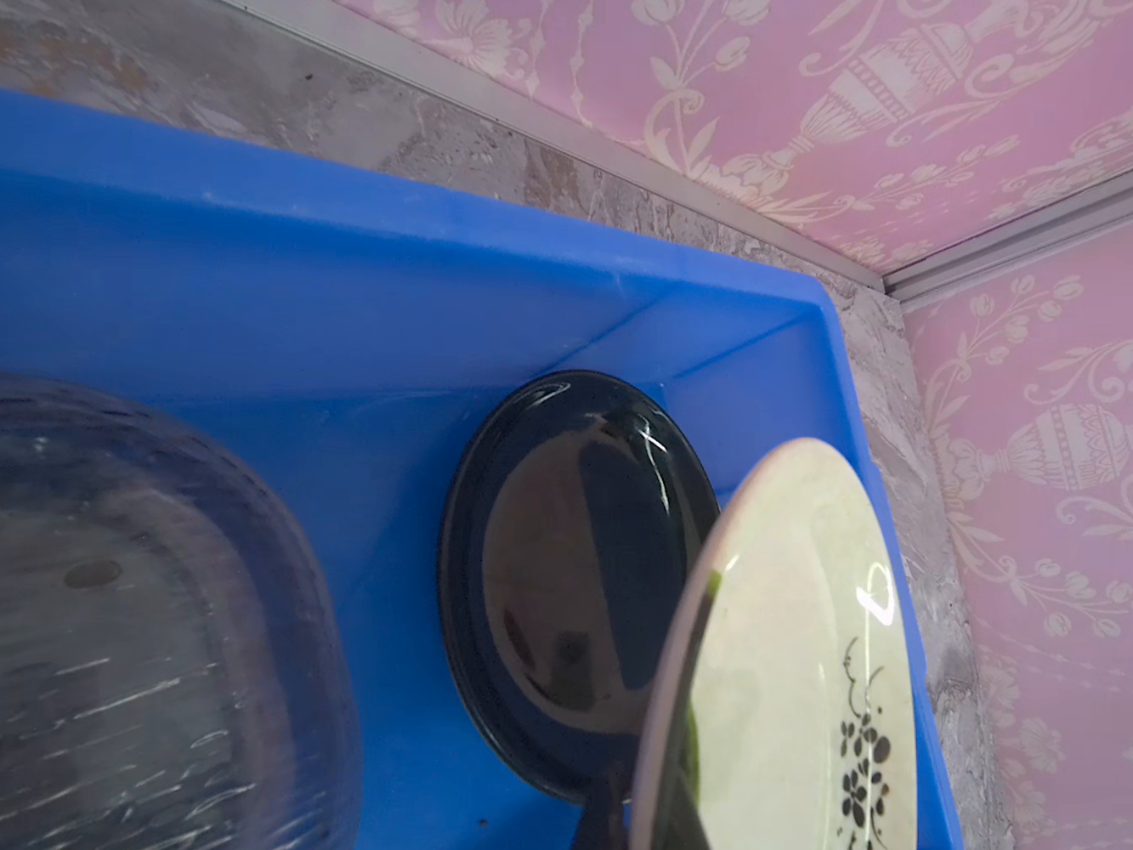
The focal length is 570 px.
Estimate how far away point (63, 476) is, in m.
0.118
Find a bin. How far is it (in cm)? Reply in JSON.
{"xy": [276, 262], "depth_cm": 10.7}
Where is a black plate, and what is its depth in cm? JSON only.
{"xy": [575, 570], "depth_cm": 21.9}
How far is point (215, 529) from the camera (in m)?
0.133
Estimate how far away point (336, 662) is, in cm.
14.3
